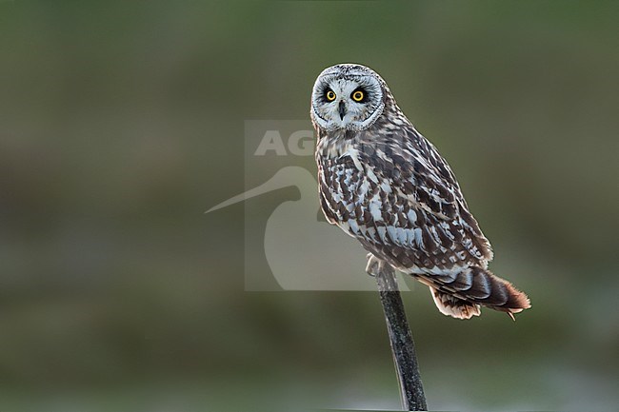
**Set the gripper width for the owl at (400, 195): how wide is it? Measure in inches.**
approx. 5.5 inches

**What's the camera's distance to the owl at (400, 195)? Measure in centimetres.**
approx. 118.4 centimetres

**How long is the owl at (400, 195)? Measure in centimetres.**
approx. 35.0 centimetres

